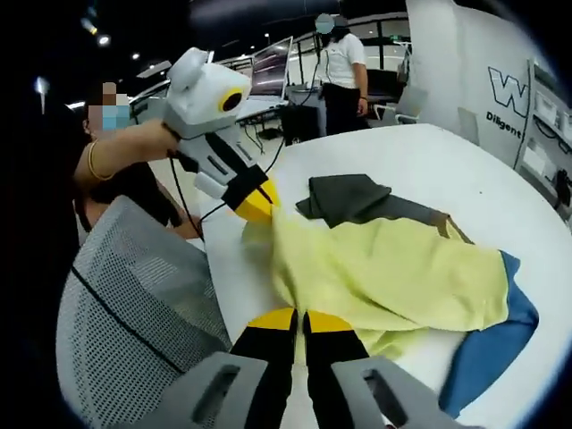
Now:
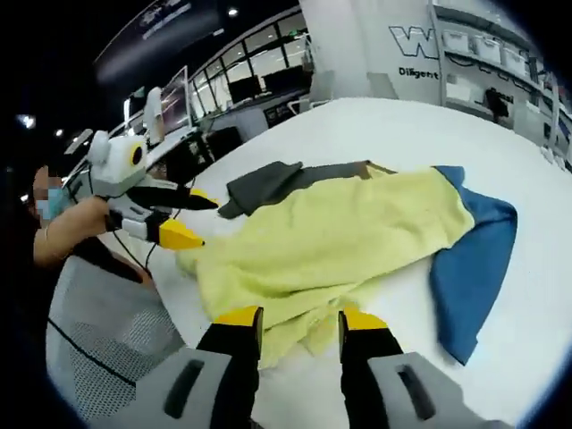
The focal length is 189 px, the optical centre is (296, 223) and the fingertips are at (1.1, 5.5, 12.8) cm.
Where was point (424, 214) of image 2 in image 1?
[477, 295]
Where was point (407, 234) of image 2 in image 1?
[458, 306]
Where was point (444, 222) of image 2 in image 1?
[487, 308]
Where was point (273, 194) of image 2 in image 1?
[358, 213]
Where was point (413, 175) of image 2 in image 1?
[483, 253]
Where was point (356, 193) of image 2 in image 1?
[433, 249]
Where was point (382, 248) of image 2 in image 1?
[436, 311]
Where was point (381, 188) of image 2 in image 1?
[455, 253]
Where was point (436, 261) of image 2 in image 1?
[467, 338]
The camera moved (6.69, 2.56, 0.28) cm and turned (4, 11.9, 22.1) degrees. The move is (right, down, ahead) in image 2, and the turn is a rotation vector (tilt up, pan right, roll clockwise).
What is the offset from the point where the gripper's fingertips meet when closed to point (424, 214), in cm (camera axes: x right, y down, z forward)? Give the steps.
In image 1: (477, 295)
Lens distortion: noticeable, but triangulation still works here
With the camera's turn undone = (477, 295) rotated by (-4, -11.9, -22.1) degrees = (429, 241)
Parallax in y = 241 - 214 = 27 px
Pixels from centre = 241 - 223 = 18 px
Depth = (focal length * move down - pixels from centre * move ahead) / parallax = (189 * 2.56 - 18 * 0.28) / 27 = (483.84 - 5.04) / 27 = 478.8 / 27 = 17.7 cm
Right of the camera: about 14.3 cm
Down from the camera: about -1.0 cm
Offset = (right, down, depth) - fingertips = (14.3, -1.0, 17.7) - (1.1, 5.5, 12.8) = (13.2, -6.5, 4.9) cm
Between the fingers? no
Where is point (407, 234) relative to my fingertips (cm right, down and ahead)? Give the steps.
In image 1: (458, 306)
Lens distortion: too large to triangulate
Depth by eye: about 18.3 cm
Right of the camera: about 12.2 cm
Down from the camera: about 1.2 cm
Offset = (right, down, depth) - fingertips = (12.2, 1.2, 18.3) - (1.1, 5.5, 12.8) = (11.1, -4.3, 5.5) cm
Between the fingers? no
